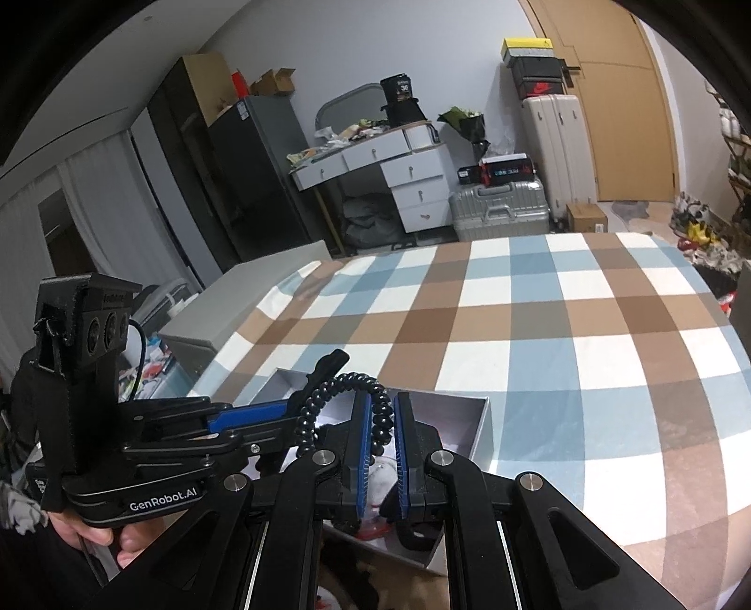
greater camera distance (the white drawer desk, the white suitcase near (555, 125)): the white drawer desk
